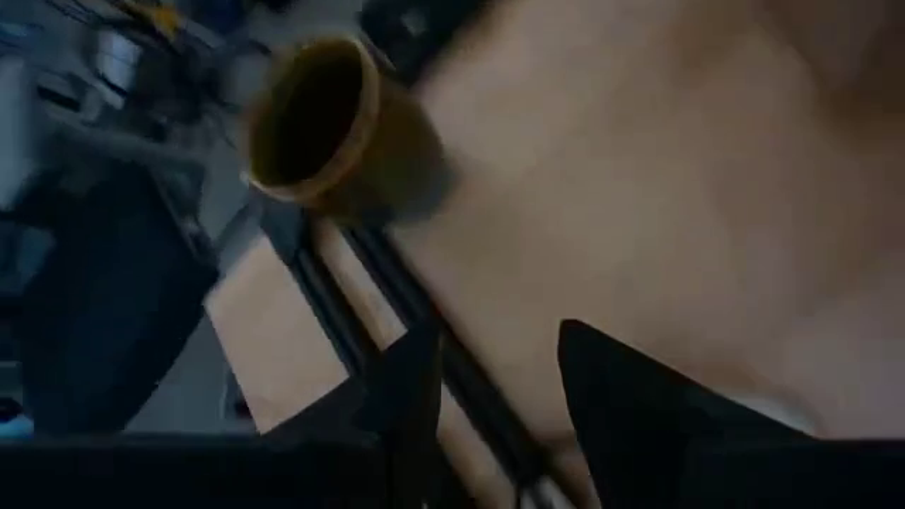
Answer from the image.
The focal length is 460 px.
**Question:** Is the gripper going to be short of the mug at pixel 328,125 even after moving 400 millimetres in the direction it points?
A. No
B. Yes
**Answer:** A. No

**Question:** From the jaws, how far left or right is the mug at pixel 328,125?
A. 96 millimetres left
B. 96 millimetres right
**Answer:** A. 96 millimetres left

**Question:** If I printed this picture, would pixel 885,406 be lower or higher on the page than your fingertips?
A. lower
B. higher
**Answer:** A. lower

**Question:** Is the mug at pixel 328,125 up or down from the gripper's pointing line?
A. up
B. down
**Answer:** A. up

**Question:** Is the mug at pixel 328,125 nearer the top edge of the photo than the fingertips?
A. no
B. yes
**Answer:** B. yes

